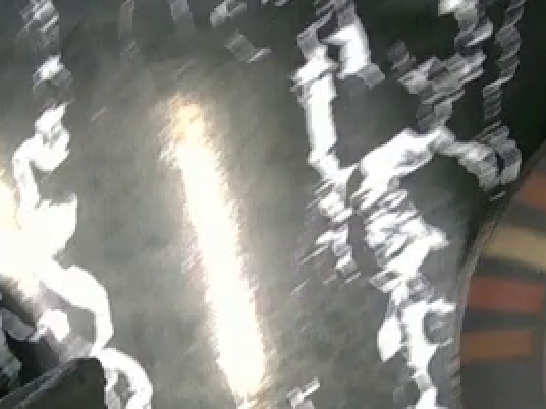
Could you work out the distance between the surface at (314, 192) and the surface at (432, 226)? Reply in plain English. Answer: The Euclidean distance from the surface at (314, 192) to the surface at (432, 226) measures 1.7 inches.
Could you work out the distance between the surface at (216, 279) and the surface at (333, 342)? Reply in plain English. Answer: The Euclidean distance from the surface at (216, 279) to the surface at (333, 342) measures 2.0 inches.
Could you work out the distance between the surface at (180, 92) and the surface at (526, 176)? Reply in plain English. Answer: The Euclidean distance from the surface at (180, 92) to the surface at (526, 176) measures 5.0 inches.
